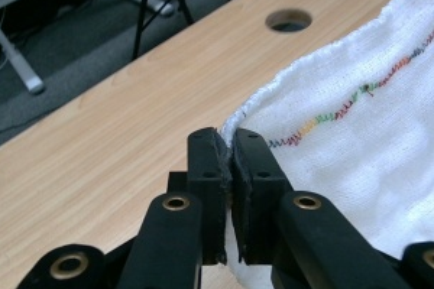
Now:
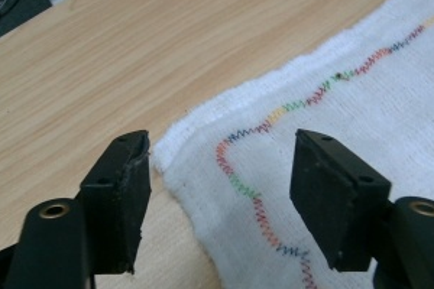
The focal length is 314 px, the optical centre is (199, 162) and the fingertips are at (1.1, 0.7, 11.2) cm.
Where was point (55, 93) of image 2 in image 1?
[76, 173]
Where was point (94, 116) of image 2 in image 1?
[110, 189]
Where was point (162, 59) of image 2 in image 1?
[157, 143]
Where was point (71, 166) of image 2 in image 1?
[98, 228]
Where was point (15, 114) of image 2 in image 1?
[44, 192]
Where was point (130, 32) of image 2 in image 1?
[130, 124]
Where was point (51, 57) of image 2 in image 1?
[69, 145]
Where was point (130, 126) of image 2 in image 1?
[140, 194]
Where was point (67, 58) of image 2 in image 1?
[82, 146]
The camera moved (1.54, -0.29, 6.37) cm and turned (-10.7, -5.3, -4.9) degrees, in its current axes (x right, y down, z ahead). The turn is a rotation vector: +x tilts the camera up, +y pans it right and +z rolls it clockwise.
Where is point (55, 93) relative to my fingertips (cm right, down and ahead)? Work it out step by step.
In image 1: (76, 173)
Lens distortion: small
With the camera's turn undone = (76, 173) rotated by (10.7, 5.3, 4.9) degrees = (109, 105)
Disparity in x = 109 - 55 = 54 px
Pixels from centre = 109 - 199 = -90 px
Depth = (focal length × move right - pixels from centre × move ahead) / disparity = (314 × 1.54 - (-90) × 6.37) / 54 = (483.56 - (-573.3)) / 54 = 1056.86 / 54 = 19.6 cm
Right of the camera = (x - centre x) × depth / focal length = (55 - 199) × 19.6 / 314 = -9.0 cm
Down from the camera = (y - centre y) × depth / focal length = (93 - 162) × 19.6 / 314 = -4.3 cm
From the fingertips = (right, down, depth) - fingertips = (-9.0, -4.3, 19.6) - (1.1, 0.7, 11.2) = (-10.1, -5.0, 8.4) cm
If I closed now, would that point be between the fingertips? no
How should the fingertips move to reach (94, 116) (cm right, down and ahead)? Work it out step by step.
In image 1: (110, 189)
Lens distortion: small
With the camera's turn undone = (110, 189) rotated by (10.7, 5.3, 4.9) degrees = (141, 124)
Disparity in x = 141 - 94 = 47 px
Pixels from centre = 141 - 199 = -58 px
Depth = (focal length × move right - pixels from centre × move ahead) / disparity = (314 × 1.54 - (-58) × 6.37) / 47 = (483.56 - (-369.46)) / 47 = 853.02 / 47 = 18.1 cm
Right of the camera = (x - centre x) × depth / focal length = (94 - 199) × 18.1 / 314 = -6.1 cm
Down from the camera = (y - centre y) × depth / focal length = (116 - 162) × 18.1 / 314 = -2.7 cm
From the fingertips = (right, down, depth) - fingertips = (-6.1, -2.7, 18.1) - (1.1, 0.7, 11.2) = (-7.2, -3.4, 6.9) cm
If I closed now, would that point be between the fingertips? no
